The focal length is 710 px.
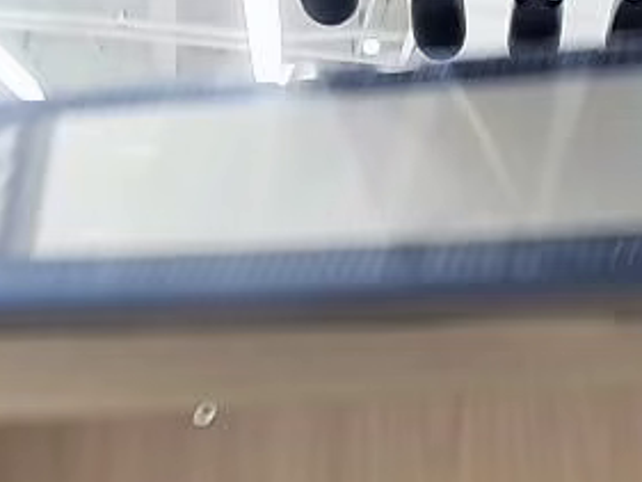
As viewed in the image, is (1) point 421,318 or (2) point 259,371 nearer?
(1) point 421,318

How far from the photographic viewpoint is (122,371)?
14.9 cm

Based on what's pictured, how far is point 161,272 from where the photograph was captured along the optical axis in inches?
4.30

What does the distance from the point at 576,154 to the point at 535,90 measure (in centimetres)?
1.1

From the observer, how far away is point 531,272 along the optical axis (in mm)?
92

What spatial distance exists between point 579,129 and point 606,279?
0.070 ft

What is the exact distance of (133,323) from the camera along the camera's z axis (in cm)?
11.4

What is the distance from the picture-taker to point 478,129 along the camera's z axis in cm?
9.8

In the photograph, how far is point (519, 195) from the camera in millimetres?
95

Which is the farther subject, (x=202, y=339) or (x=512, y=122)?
(x=202, y=339)

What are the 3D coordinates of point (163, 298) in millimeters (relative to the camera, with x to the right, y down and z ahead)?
(-21, 8, 109)

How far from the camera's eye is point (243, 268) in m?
0.106

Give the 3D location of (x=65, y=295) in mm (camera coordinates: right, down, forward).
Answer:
(-35, 8, 113)

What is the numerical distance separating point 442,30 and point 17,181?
9.8cm

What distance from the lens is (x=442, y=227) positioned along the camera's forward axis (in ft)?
0.320

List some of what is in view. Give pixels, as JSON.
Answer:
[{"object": "white spine label", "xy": [355, 174]}]

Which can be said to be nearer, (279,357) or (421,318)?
(421,318)
